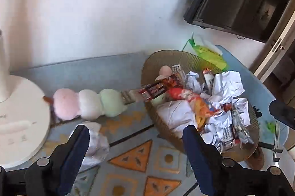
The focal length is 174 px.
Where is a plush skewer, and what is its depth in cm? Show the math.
Pixel: (87, 103)
Edge pixels: (85, 89), (85, 119)
Size in the image = 119 - 89 = 30 px
Actual size: about 4.5 cm
Distance from the camera = focal length * actual size / size in the image = 174 * 4.5 / 30 = 26.1 cm
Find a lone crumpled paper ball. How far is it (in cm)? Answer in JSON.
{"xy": [95, 144], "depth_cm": 20.3}
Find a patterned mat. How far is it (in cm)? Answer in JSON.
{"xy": [122, 191], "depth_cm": 19.6}
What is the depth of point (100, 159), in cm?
20.8
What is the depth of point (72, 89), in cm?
28.9
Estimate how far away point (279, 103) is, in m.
0.149
